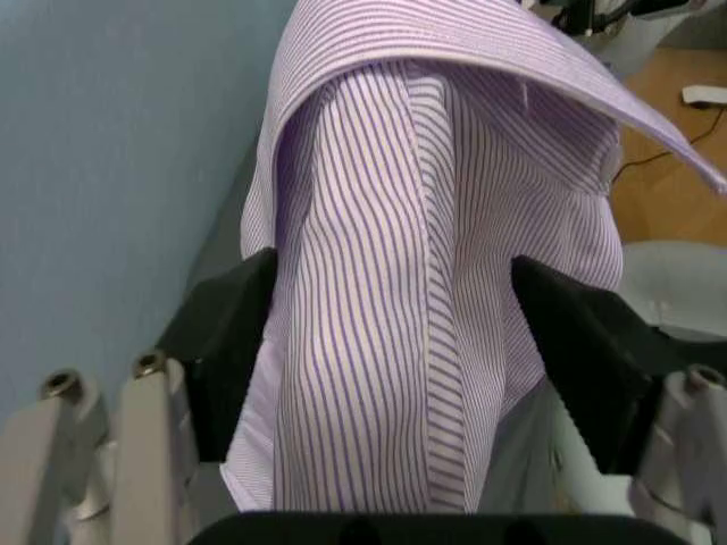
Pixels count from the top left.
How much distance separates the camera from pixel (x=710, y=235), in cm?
It's about 96.4 cm away.

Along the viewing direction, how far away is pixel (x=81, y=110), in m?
Its depth is about 0.450 m.

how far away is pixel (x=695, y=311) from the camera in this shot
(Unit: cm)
Around 64.5 cm.

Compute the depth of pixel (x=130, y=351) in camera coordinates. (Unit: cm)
It's about 53.4 cm away.

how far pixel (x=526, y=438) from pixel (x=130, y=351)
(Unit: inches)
~21.6 in

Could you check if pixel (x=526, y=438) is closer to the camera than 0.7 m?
Yes.

